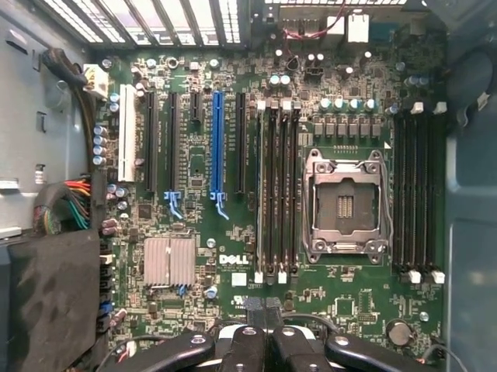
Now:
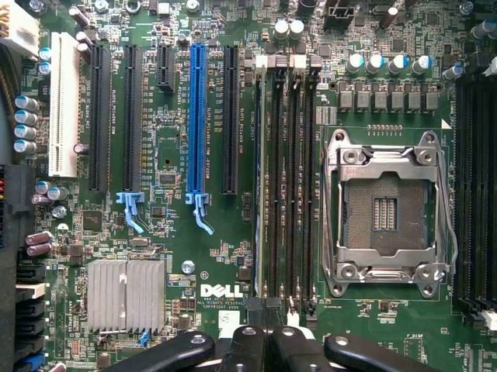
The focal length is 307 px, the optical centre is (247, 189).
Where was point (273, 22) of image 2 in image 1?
[269, 75]
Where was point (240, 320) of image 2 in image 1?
[246, 280]
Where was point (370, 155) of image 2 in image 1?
[335, 166]
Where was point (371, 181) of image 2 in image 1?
[335, 184]
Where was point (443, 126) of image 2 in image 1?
[385, 147]
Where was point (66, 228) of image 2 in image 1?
[126, 216]
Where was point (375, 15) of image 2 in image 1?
[339, 71]
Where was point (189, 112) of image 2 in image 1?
[211, 137]
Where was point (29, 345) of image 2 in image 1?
[103, 295]
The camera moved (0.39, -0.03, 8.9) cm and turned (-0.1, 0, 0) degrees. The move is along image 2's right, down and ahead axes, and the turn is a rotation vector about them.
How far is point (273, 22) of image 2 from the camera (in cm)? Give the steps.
Same point in image 1: (269, 75)
Lens distortion: small
Corrected for the turn = (269, 75) rotated by (0.1, 0, 0) degrees = (269, 74)
Shift in y = 74 - 22 = 52 px
Pixels from centre = 74 - 189 = -115 px
Depth = (focal length * move down - pixels from centre * move ahead) / shift = (307 * (-0.03) - (-115) * 8.9) / 52 = (-9.21 - (-1023.5)) / 52 = 1014.29 / 52 = 19.5 cm
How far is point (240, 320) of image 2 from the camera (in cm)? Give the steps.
Same point in image 1: (246, 280)
Lens distortion: small
Corrected for the turn = (246, 280) rotated by (0.1, 0, 0) degrees = (246, 279)
Shift in y = 279 - 320 = -41 px
Pixels from centre = 279 - 189 = 90 px
Depth = (focal length * move down - pixels from centre * move ahead) / shift = (307 * (-0.03) - 90 * 8.9) / (-41) = (-9.21 - 801) / (-41) = -810.21 / (-41) = 19.8 cm
